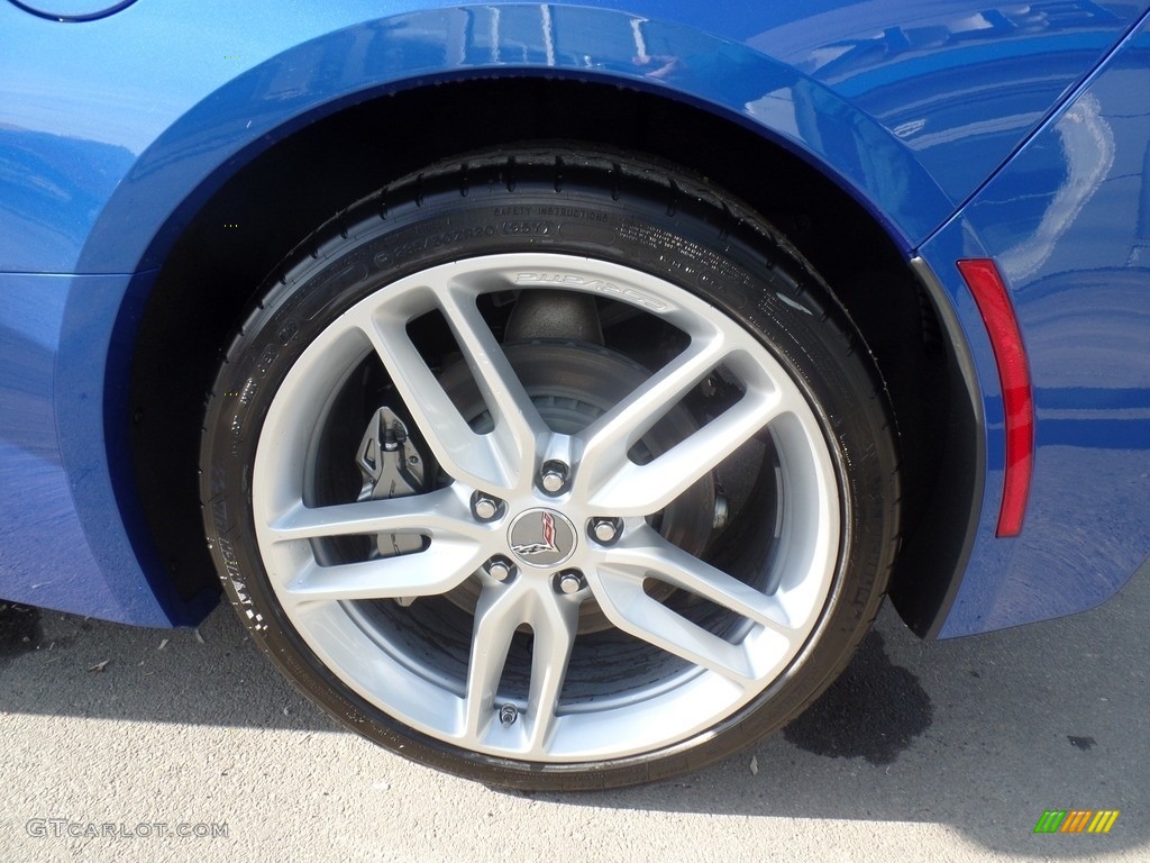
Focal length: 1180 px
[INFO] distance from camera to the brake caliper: 1198 mm
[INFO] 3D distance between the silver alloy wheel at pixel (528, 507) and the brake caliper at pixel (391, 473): 167 mm
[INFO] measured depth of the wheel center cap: 1124 mm
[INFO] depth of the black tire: 1214 mm
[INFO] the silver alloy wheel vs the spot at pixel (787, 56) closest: the spot at pixel (787, 56)
